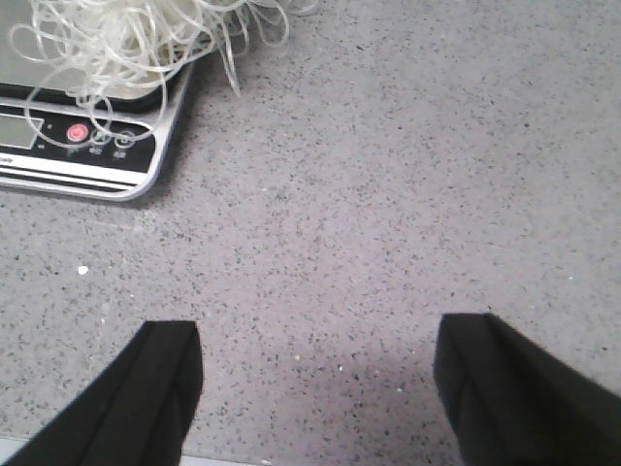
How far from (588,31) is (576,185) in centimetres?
14.1

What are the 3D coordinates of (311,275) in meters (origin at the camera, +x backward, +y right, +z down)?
(-0.274, 0.002, 0.031)

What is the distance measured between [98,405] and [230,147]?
23.4 cm

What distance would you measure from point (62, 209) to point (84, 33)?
0.112 m

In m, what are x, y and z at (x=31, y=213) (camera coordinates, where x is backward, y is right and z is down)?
(-0.289, -0.165, -0.005)

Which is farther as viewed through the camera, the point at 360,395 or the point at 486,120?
the point at 486,120

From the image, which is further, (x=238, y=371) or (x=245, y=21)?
(x=245, y=21)

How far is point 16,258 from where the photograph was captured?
10.87 inches

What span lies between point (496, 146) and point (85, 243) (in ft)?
0.862

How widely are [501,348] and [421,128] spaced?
0.818ft

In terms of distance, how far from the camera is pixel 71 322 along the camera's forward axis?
0.854 ft

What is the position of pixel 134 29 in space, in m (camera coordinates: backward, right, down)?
(-0.283, -0.102, -0.113)

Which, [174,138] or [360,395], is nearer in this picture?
[360,395]

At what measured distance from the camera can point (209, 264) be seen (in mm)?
276

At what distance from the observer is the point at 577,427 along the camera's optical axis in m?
0.068

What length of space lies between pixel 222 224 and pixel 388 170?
0.362ft

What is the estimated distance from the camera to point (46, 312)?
0.862 ft

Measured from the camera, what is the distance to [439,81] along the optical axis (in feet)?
1.112

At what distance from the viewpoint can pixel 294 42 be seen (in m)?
0.354

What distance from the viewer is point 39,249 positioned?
278 millimetres

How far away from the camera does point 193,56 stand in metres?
0.310

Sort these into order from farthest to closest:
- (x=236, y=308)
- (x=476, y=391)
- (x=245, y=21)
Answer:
(x=245, y=21), (x=236, y=308), (x=476, y=391)

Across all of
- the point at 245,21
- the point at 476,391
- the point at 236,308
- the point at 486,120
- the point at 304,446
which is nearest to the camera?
the point at 476,391
